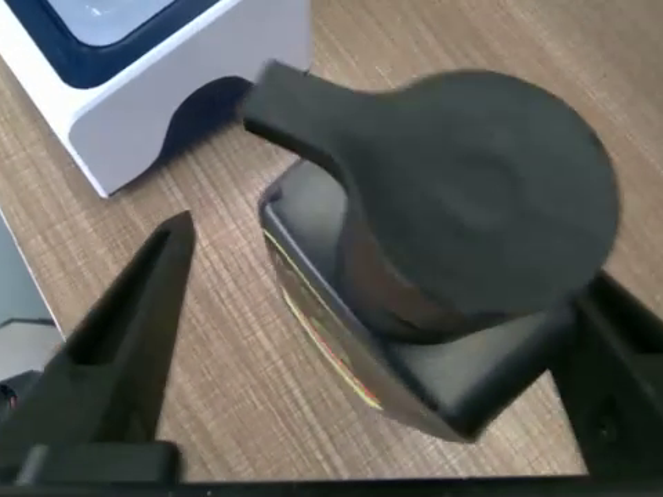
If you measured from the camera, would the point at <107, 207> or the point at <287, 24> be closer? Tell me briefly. Closer: the point at <287, 24>
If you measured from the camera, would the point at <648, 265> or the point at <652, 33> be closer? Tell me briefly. Closer: the point at <648, 265>
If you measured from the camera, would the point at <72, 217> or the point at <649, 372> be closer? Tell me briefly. Closer: the point at <649, 372>
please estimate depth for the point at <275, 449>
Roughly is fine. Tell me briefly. Around 16 centimeters.
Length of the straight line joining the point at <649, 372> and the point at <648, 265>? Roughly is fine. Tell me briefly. Around 14 centimeters, point to point.
